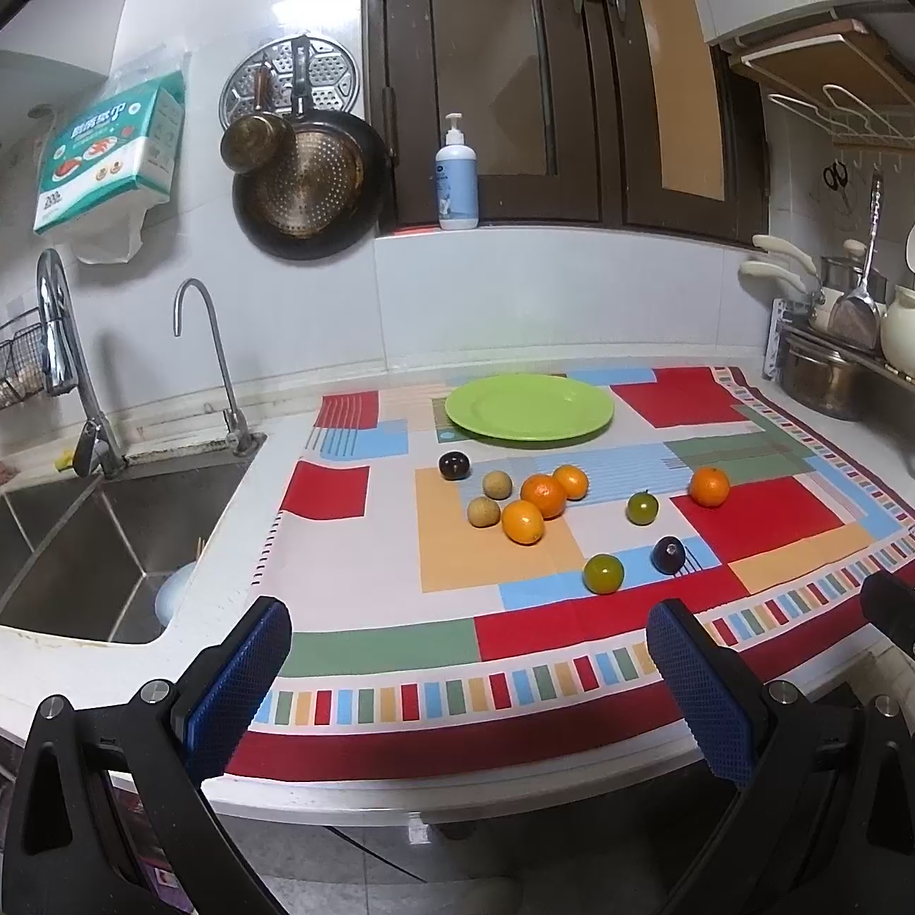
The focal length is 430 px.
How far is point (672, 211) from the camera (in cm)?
60.4
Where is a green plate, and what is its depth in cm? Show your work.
Location: (514, 408)
Opposite edges: (445, 407), (613, 407)
Span in pixels = 613 - 445 = 168 px
Actual span ~ 21.8 cm
Depth = focal length * actual span / span in pixels = 430 * 21.8 / 168 = 55.8 cm
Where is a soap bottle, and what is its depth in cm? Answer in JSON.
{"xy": [456, 163], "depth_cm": 49.0}
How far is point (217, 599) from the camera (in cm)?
30.2
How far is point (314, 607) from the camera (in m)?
0.295
